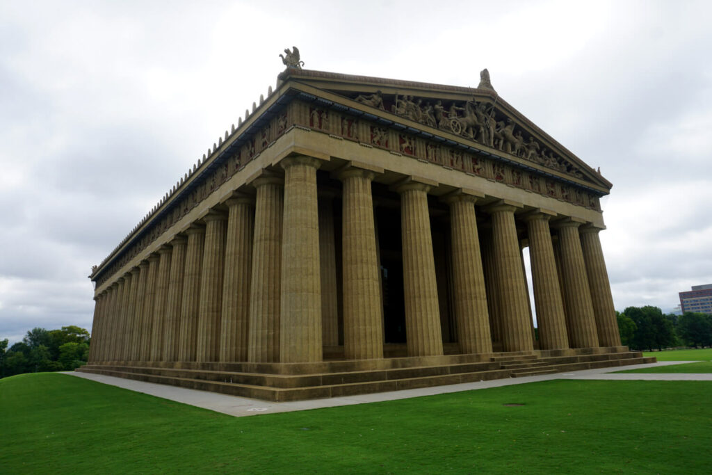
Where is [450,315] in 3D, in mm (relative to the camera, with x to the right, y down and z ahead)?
(9080, 7505, 39781)

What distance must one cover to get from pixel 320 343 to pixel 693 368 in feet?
72.2

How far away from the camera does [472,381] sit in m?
23.4

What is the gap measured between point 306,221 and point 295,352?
22.5ft

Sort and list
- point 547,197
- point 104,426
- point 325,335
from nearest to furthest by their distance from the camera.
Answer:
point 104,426 < point 325,335 < point 547,197

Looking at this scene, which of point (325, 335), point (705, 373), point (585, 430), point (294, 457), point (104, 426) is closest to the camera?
point (294, 457)

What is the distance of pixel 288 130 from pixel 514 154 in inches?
817

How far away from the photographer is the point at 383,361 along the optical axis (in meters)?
22.4

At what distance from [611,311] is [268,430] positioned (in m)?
38.7

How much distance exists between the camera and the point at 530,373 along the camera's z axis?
26.1 meters

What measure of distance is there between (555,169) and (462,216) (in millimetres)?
13790

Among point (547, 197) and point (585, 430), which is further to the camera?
point (547, 197)

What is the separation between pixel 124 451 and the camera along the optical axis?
8.67 meters

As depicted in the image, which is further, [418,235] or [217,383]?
[418,235]

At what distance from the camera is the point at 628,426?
367 inches

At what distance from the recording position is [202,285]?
32000 mm

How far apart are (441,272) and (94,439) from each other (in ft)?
113

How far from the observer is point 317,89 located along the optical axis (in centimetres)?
2397

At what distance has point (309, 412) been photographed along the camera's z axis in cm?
1345

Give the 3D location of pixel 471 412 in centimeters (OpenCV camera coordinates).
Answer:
(338, 515, 1212)

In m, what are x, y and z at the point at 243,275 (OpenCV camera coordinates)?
(-7.74, 2.62, 28.27)

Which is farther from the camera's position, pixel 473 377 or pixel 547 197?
pixel 547 197

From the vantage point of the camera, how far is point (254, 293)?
25094 mm
